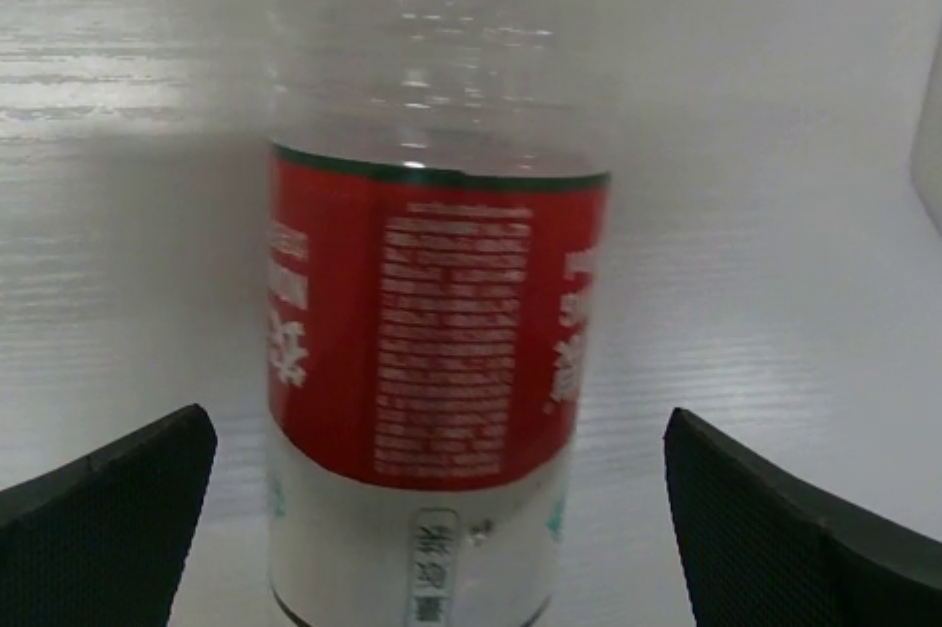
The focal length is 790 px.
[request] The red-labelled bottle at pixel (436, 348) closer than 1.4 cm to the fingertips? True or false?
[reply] False
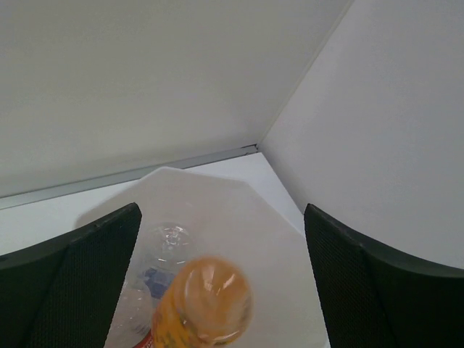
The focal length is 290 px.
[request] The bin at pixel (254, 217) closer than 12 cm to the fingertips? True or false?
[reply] False
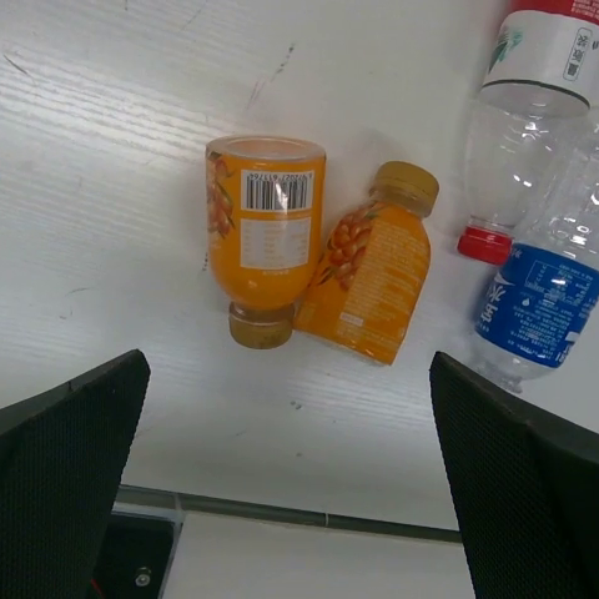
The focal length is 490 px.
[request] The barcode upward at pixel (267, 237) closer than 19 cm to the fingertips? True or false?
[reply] True
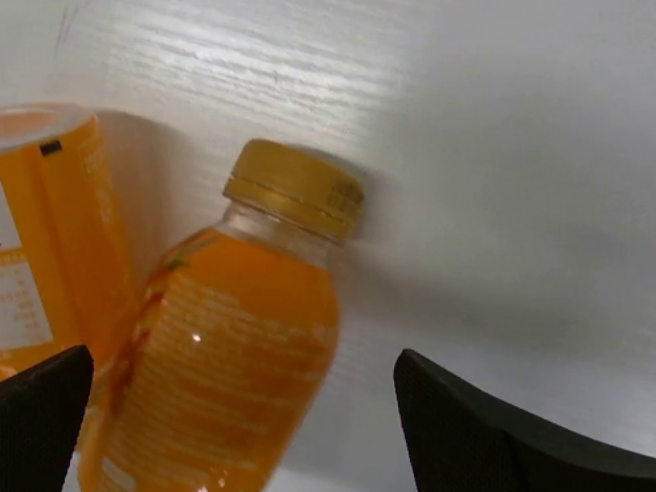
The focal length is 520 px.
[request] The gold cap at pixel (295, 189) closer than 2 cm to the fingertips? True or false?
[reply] False
